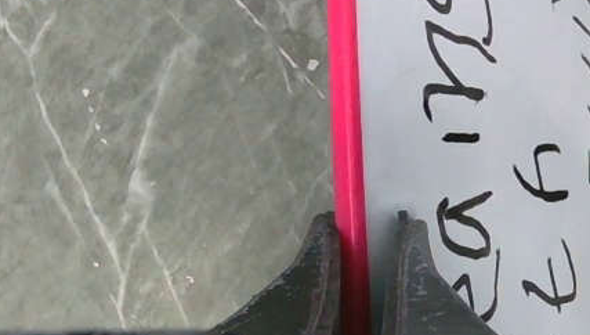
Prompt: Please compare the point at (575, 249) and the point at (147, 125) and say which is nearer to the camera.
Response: The point at (575, 249)

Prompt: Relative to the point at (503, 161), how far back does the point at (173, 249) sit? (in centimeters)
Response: About 15.5 cm

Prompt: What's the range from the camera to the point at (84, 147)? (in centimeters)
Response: About 35.3 cm

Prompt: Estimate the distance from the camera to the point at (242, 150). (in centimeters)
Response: About 35.6 cm

